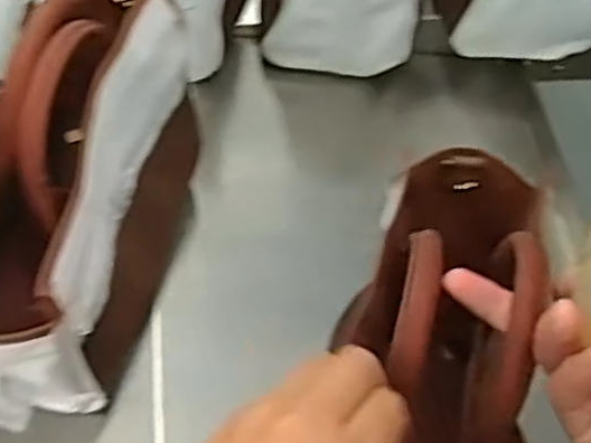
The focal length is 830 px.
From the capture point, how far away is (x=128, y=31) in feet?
1.610

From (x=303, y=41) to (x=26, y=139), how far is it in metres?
0.365

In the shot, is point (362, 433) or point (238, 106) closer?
point (362, 433)

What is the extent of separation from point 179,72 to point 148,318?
0.582ft

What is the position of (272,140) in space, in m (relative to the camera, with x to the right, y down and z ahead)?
(-0.021, -0.072, 0.725)

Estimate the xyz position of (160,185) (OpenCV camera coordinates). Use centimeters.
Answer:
(-9.6, -2.6, 58.3)

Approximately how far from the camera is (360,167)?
859 mm

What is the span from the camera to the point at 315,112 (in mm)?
823

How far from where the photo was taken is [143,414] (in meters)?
0.580

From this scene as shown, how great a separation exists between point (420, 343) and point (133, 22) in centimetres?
26.3

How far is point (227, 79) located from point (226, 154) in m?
0.076

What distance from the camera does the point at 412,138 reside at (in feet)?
2.718

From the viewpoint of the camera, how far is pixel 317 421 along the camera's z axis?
0.316 meters

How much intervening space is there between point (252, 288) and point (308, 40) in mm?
223

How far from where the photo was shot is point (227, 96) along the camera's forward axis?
720 mm

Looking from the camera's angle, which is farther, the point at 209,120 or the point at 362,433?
the point at 209,120

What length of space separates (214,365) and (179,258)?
90 mm

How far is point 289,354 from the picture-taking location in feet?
2.335

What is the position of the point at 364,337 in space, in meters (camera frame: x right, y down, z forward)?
(0.033, 0.055, 0.418)

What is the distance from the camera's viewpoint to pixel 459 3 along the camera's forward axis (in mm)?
752
